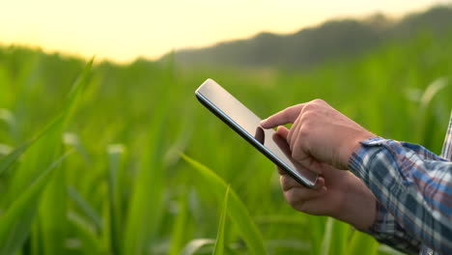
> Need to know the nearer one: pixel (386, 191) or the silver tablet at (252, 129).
Pixel (386, 191).
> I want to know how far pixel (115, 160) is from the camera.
About 1.7 m.
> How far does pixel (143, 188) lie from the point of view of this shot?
About 1.6 m.
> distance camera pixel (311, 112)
About 1.2 m.
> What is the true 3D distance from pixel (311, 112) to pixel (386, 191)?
About 0.2 m.
